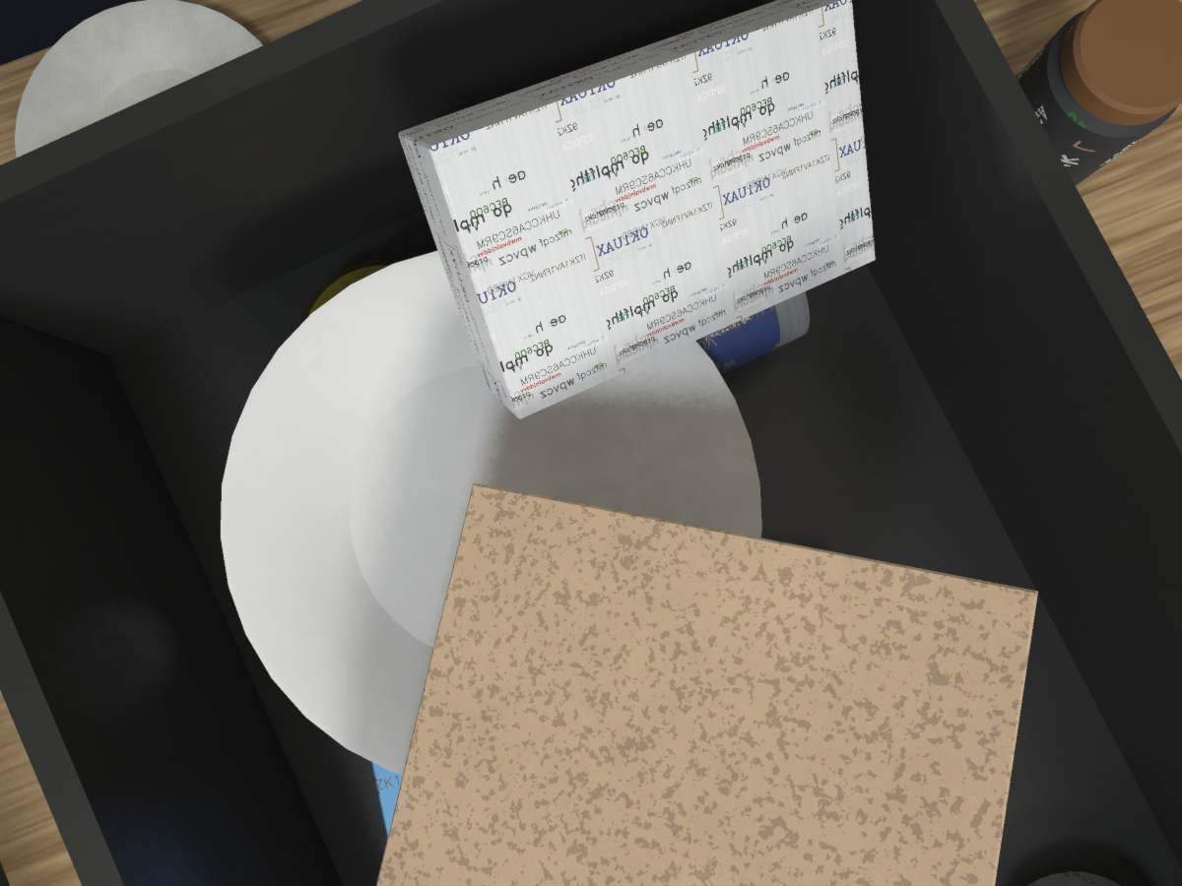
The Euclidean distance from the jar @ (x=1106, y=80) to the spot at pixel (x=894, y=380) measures 16.2 centimeters.
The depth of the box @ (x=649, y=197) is 33.5 centimeters.
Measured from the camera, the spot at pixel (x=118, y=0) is 77.3 centimeters away.
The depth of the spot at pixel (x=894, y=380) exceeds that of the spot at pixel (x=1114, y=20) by 8.4 centimeters.
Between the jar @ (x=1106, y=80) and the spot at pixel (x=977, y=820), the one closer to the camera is the spot at pixel (x=977, y=820).
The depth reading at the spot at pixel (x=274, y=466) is 36.3 centimeters.
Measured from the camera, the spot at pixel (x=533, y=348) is 33.9 centimeters away.
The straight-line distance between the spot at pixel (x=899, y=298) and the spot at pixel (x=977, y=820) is 28.4 centimeters.
